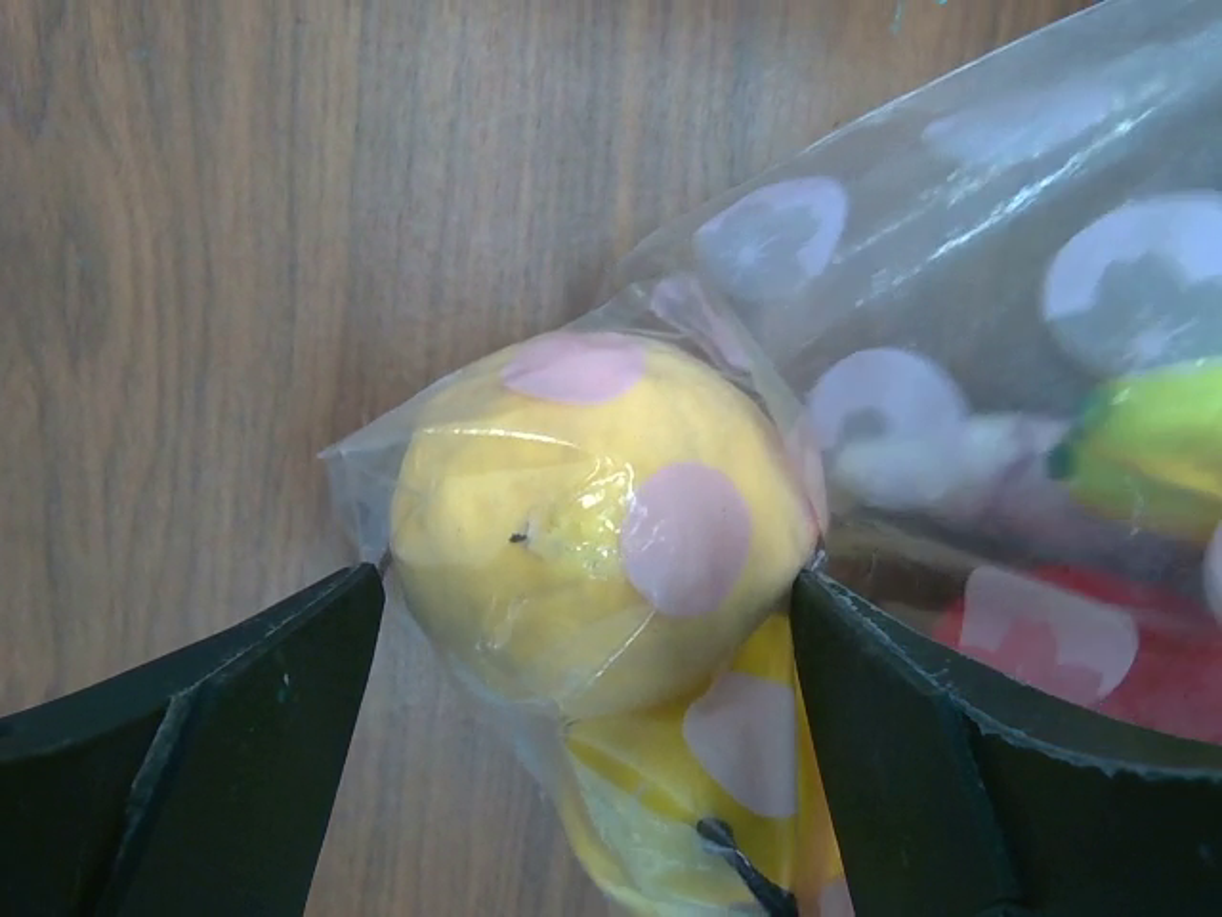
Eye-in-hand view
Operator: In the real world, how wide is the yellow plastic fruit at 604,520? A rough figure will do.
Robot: 7 cm.
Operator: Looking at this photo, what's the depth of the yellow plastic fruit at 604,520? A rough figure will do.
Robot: 12 cm.
